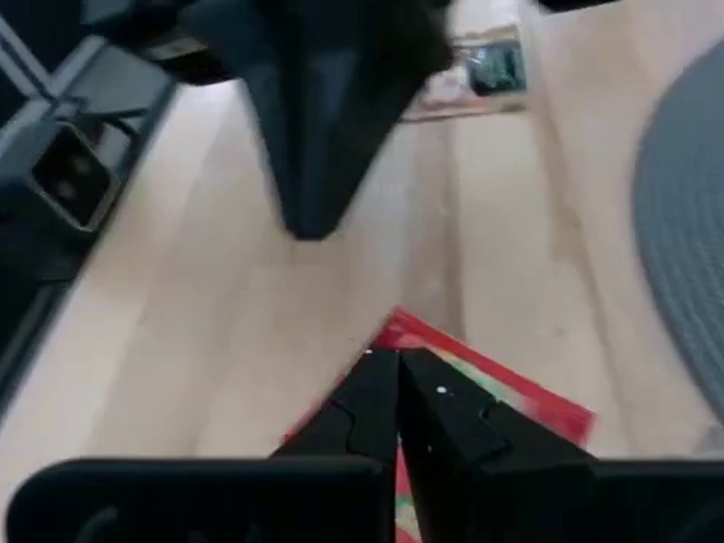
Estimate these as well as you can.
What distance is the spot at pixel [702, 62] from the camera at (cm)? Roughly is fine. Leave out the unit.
24

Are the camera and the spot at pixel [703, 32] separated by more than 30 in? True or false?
False

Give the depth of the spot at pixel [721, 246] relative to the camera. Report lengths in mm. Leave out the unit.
180

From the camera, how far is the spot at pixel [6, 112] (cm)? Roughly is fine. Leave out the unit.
216

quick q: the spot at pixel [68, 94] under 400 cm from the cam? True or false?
True

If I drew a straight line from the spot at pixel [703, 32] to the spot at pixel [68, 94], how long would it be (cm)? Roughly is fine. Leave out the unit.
283

